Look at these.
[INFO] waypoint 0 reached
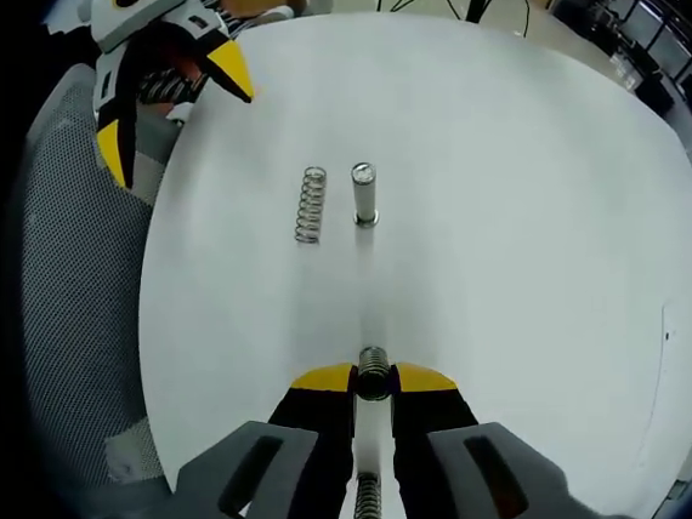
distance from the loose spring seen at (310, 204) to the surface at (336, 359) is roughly 102mm
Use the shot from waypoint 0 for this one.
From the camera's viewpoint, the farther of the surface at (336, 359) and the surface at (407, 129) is the surface at (407, 129).
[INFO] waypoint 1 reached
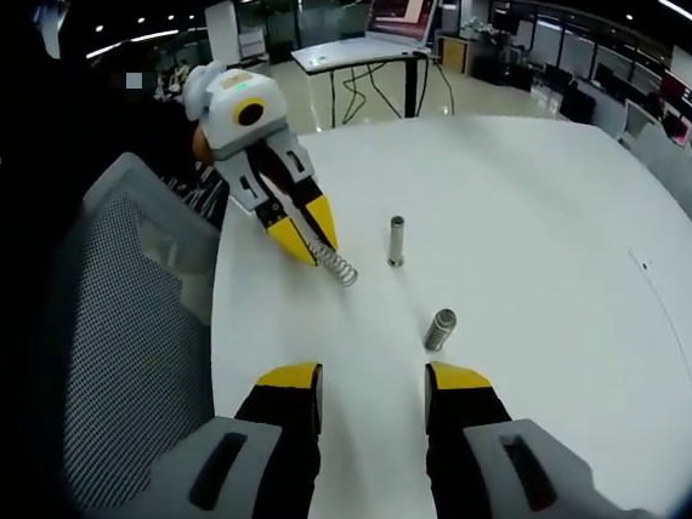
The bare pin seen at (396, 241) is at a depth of 229mm.
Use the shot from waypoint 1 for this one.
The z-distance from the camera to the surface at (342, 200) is 330mm.
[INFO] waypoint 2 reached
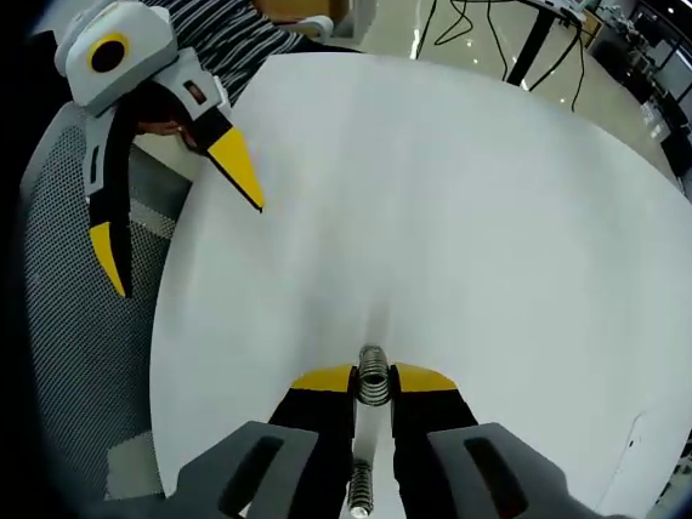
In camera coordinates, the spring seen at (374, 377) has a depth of 109mm.
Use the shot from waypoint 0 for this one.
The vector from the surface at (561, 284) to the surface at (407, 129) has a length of 176mm.
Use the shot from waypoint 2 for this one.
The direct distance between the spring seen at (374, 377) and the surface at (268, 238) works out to 136mm.
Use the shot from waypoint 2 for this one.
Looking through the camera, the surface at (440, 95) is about 231mm away.
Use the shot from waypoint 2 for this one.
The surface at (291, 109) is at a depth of 235mm.
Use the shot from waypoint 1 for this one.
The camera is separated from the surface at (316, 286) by 253mm.
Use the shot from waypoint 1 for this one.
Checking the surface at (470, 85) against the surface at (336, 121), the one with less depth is the surface at (336, 121).
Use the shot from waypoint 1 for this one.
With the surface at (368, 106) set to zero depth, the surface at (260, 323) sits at -2159mm.
